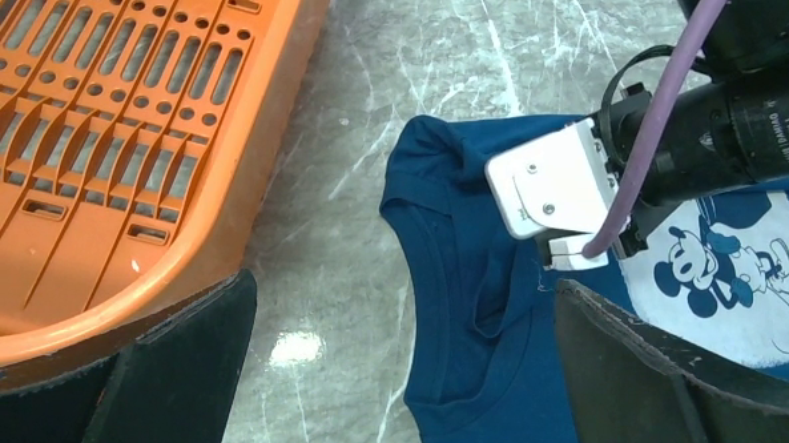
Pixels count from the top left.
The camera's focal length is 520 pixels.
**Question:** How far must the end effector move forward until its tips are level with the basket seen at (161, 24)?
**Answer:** 278 millimeters.

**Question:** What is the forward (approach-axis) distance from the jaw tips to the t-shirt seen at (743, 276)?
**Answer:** 161 millimeters.

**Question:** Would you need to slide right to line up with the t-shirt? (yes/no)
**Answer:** Yes.

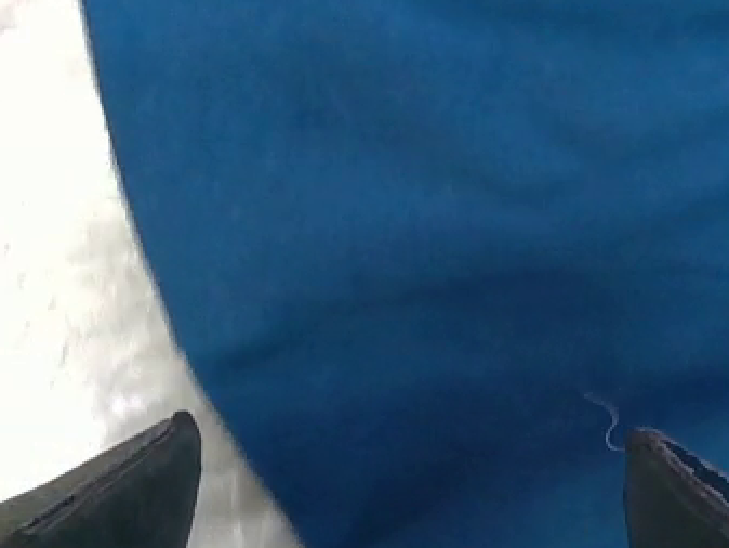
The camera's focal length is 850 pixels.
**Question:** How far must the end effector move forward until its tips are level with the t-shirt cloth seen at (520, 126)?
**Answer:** 74 millimeters.

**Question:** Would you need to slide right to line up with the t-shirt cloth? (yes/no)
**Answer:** Yes.

